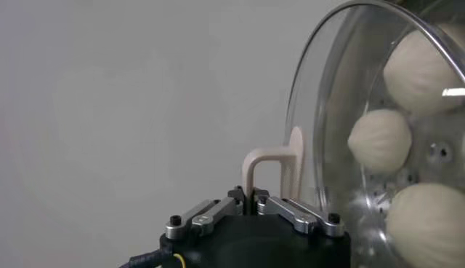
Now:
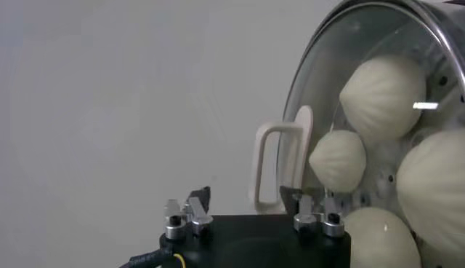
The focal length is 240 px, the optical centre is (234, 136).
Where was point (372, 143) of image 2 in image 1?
[413, 120]
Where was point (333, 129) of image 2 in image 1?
[368, 111]
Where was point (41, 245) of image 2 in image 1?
[82, 245]
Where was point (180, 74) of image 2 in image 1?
[204, 71]
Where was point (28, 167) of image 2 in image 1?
[66, 172]
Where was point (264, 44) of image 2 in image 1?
[286, 34]
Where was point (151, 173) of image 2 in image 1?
[181, 171]
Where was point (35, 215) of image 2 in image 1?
[74, 216]
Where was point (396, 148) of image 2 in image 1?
[446, 120]
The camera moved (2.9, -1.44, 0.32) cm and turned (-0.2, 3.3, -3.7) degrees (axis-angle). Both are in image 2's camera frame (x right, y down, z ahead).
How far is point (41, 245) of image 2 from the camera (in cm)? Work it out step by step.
Same point in image 1: (82, 245)
Lens distortion: small
Without the rotation = (82, 245) rotated by (0.2, -3.3, 3.7) degrees = (55, 238)
Shift in x = 55 − 41 = 14 px
Pixels from centre = 55 − 234 = -179 px
Depth = (focal length × move right − pixels from centre × move ahead) ÷ shift = (240 × 2.9 − (-179) × 0.32) ÷ 14 = (696 − (-57.28)) ÷ 14 = 753.28 ÷ 14 = 53.8 cm
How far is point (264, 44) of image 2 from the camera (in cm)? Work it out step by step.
Same point in image 1: (286, 34)
Lens distortion: small
Without the rotation = (286, 34) rotated by (0.2, -3.3, 3.7) degrees = (278, 37)
Shift in x = 278 − 264 = 14 px
Pixels from centre = 278 − 234 = 44 px
Depth = (focal length × move right − pixels from centre × move ahead) ÷ shift = (240 × 2.9 − 44 × 0.32) ÷ 14 = (696 − 14.08) ÷ 14 = 681.92 ÷ 14 = 48.7 cm
